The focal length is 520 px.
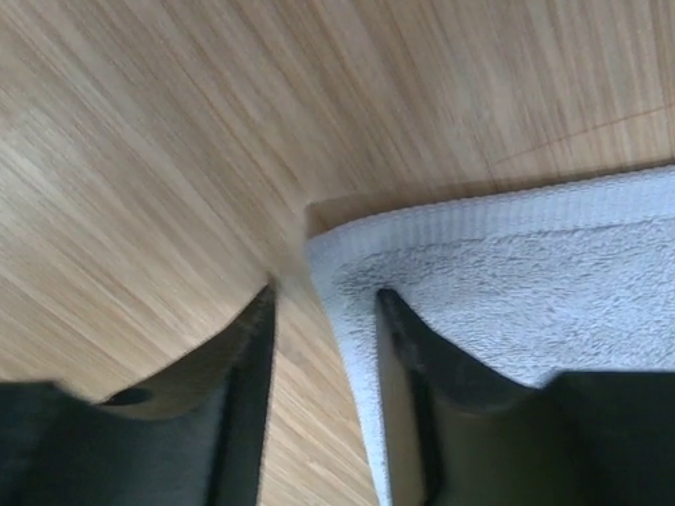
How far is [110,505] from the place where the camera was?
0.047 meters

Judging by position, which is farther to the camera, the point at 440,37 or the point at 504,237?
the point at 504,237

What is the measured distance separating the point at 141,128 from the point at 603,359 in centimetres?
14.9

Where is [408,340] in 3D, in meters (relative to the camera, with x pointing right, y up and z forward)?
(0.014, -0.018, 0.106)

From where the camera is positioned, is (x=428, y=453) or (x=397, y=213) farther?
(x=397, y=213)

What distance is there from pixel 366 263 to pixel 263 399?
0.042 meters

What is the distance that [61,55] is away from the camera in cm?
10.3

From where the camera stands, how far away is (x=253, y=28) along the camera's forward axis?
0.100 m

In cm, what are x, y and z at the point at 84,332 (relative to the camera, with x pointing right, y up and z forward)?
(-7.9, -2.5, 16.4)

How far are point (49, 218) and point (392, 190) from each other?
0.286 feet

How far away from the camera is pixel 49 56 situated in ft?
0.340

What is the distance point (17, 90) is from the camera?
0.357 feet

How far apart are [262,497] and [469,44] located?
22.2 centimetres

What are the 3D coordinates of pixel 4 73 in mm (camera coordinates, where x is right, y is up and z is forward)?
(-69, 37, 106)

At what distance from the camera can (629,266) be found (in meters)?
0.137

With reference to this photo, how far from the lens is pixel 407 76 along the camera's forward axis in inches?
4.18

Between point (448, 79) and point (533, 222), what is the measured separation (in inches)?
1.75

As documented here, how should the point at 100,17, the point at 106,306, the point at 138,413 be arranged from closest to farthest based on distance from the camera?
the point at 138,413 < the point at 100,17 < the point at 106,306

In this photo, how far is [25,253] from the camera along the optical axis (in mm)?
141

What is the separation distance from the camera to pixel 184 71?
4.16 inches

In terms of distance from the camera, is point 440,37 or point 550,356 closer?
point 440,37

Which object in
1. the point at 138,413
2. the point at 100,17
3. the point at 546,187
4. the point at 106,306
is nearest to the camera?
the point at 138,413

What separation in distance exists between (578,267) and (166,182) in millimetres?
108
